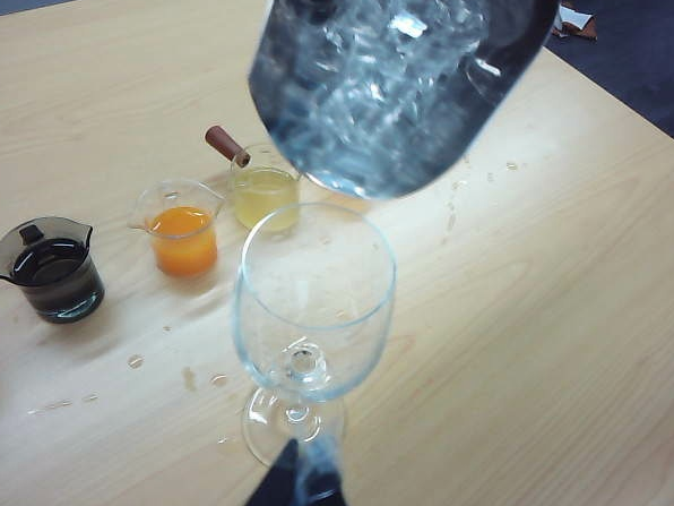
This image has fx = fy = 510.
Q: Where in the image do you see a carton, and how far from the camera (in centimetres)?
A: I don't see a carton.
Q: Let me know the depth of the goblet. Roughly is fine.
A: 43 centimetres
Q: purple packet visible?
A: no
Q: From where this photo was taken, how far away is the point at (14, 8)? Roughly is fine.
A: 61 centimetres
